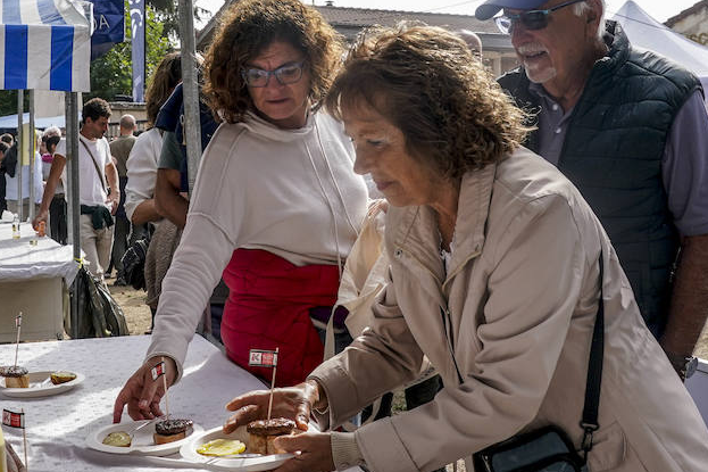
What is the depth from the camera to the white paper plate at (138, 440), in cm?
193.2
